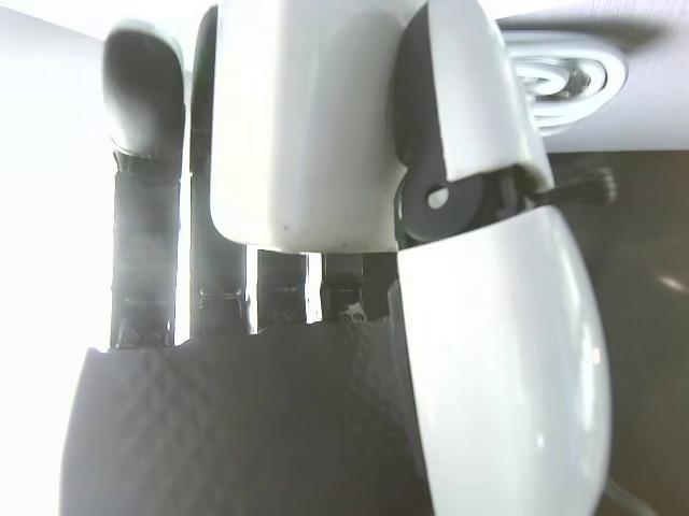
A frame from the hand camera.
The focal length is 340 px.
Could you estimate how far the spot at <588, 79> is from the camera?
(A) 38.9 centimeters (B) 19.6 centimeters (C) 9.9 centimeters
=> (B) 19.6 centimeters
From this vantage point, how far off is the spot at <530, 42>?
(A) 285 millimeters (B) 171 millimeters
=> (B) 171 millimeters
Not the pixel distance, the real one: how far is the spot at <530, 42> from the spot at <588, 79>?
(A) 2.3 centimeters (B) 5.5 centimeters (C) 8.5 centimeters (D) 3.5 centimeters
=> (B) 5.5 centimeters
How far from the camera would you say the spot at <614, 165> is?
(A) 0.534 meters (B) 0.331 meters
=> (A) 0.534 meters
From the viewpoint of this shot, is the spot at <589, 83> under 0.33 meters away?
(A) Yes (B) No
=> (A) Yes
